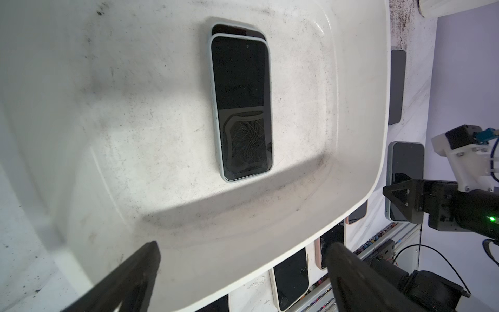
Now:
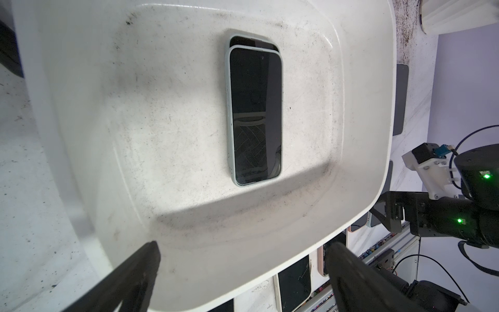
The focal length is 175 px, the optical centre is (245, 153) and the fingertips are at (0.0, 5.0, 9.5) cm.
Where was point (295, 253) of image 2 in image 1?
[289, 247]
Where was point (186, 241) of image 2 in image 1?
[174, 240]
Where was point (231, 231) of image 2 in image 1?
[221, 228]
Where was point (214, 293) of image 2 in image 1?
[204, 292]
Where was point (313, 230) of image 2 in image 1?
[308, 223]
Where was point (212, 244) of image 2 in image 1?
[202, 242]
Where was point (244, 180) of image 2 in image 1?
[233, 175]
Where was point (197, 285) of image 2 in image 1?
[185, 285]
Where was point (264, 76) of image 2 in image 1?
[250, 66]
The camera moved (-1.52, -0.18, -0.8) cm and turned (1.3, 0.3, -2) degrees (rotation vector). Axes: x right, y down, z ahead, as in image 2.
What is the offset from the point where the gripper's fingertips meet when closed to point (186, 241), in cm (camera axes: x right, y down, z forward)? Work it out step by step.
Same point in image 1: (174, 240)
Lens distortion: small
Corrected for the turn = (174, 240) rotated by (-1.3, -0.3, 2) degrees = (169, 243)
Disparity in x = 169 - 186 = -17 px
Pixels from centre = 169 - 245 = -76 px
Depth = (focal length * move right - pixels from centre * move ahead) / disparity = (175 * (-1.52) - (-76) * (-0.8)) / (-17) = (-266 - 60.8) / (-17) = -326.8 / (-17) = 19.2 cm
Right of the camera: about -6.5 cm
Down from the camera: about 9.0 cm
Offset = (right, down, depth) - fingertips = (-6.5, 9.0, 19.2) - (0.0, 5.0, 9.5) = (-6.5, 4.0, 9.7) cm
Is that point where the fingertips would close? no
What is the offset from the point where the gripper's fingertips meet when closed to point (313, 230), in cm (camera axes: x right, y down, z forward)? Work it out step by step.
Same point in image 1: (308, 223)
Lens distortion: small
Corrected for the turn = (308, 223) rotated by (-1.3, -0.3, 2) degrees = (305, 230)
Disparity in x = 305 - 313 = -8 px, too small to triangulate
Estimated depth: about 22.8 cm
Right of the camera: about 8.8 cm
Down from the camera: about 9.3 cm
Offset = (right, down, depth) - fingertips = (8.8, 9.3, 22.8) - (0.0, 5.0, 9.5) = (8.8, 4.3, 13.3) cm
Is that point where the fingertips would close? no
